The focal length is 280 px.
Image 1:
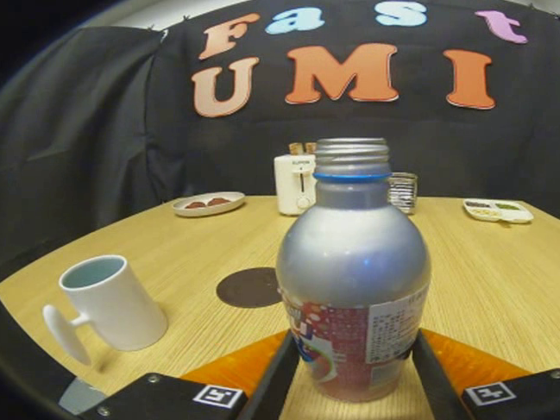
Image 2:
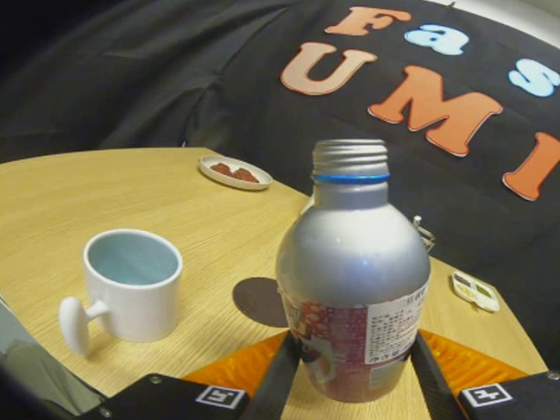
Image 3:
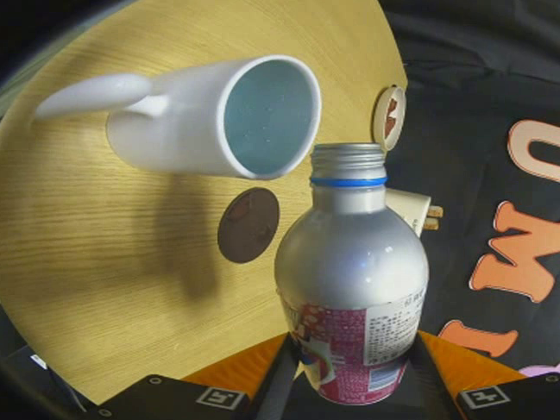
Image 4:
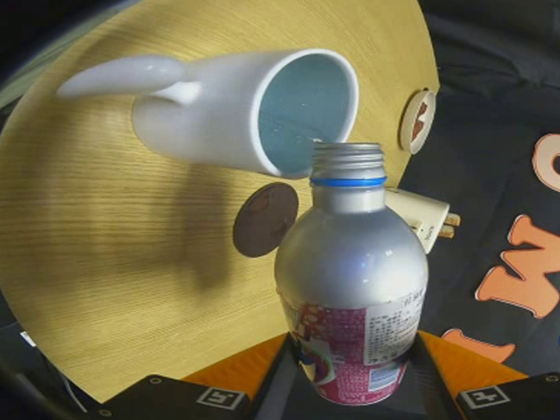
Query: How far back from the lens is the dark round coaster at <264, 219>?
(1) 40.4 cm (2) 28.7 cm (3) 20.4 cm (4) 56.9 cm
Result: (2)
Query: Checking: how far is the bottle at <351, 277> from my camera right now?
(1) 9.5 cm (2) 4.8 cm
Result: (1)
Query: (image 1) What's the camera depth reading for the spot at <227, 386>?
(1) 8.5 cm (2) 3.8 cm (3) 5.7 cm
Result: (1)
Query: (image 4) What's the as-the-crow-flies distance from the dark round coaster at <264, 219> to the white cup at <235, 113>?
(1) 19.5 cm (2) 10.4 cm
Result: (1)
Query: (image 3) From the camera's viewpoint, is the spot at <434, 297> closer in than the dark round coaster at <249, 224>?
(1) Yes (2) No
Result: (2)
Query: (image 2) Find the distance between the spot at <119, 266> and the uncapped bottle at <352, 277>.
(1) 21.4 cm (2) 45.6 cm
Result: (1)
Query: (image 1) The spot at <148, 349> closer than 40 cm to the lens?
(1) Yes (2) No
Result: (1)
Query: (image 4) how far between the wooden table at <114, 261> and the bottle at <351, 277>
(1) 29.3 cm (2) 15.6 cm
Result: (2)
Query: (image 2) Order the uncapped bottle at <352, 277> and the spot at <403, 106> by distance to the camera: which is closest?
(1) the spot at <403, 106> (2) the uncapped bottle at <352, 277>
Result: (2)
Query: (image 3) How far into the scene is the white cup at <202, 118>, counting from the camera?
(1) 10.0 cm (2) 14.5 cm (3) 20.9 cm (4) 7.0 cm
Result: (1)
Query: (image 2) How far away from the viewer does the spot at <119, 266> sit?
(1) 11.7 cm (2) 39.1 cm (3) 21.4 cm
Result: (3)
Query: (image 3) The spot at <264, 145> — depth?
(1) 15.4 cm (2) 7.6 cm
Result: (1)
